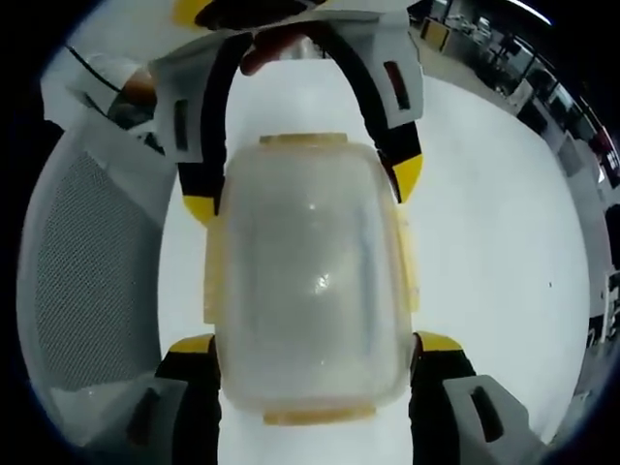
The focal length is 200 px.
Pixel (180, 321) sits sixteen centimetres from the camera.
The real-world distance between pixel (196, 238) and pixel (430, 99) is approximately forty-four centimetres.
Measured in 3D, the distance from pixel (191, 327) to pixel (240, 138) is twenty-two centimetres.
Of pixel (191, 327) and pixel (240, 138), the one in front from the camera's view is pixel (191, 327).
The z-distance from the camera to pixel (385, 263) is sixteen centimetres.
